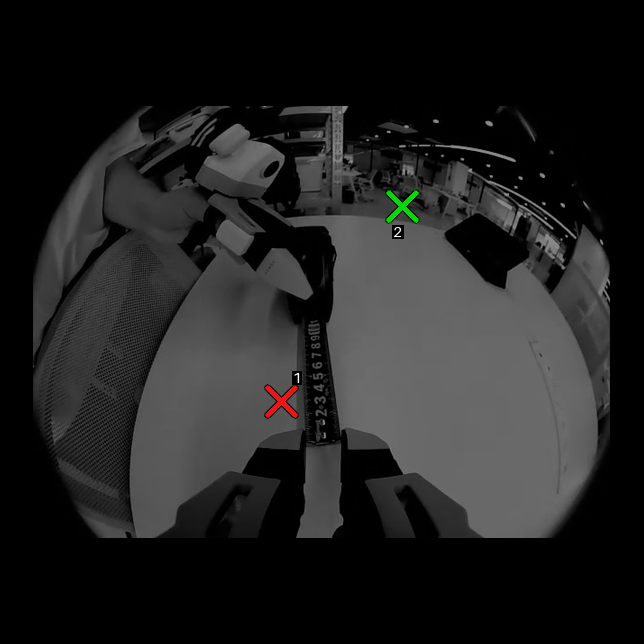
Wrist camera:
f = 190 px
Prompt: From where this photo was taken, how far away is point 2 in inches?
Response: 118 in.

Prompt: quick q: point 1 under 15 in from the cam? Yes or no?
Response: Yes.

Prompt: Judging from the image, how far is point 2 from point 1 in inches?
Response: 167 in.

